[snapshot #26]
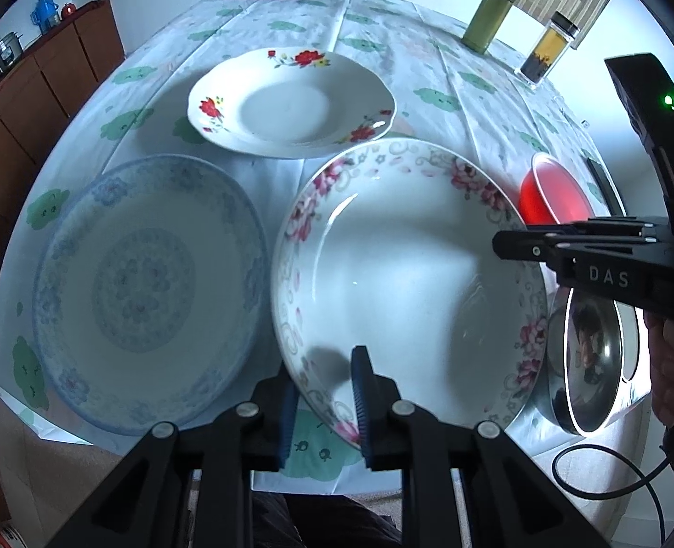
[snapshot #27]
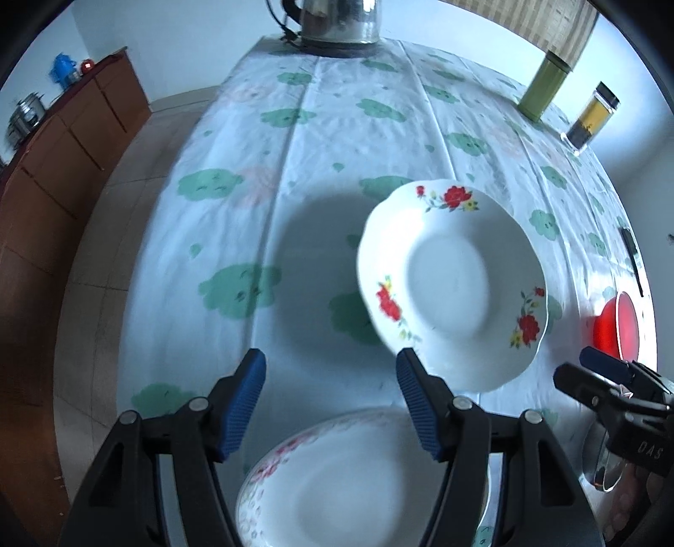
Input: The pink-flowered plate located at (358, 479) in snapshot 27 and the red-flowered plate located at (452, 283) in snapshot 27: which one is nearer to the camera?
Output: pink-flowered plate
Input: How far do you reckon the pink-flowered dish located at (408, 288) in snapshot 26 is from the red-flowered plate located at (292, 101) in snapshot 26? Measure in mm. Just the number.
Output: 203
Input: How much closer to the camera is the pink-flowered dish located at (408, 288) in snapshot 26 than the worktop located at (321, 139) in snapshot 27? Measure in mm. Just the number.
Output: 94
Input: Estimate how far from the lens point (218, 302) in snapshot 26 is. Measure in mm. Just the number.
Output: 153
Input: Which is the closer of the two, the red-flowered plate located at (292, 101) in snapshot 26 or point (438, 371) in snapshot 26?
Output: point (438, 371) in snapshot 26
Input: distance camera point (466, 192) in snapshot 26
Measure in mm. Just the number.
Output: 163
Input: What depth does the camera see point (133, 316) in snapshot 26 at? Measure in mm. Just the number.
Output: 143
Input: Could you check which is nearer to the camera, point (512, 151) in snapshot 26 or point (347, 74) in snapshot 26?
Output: point (347, 74) in snapshot 26
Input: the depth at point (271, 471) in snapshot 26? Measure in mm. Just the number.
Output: 63
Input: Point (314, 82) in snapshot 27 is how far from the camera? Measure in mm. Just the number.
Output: 292
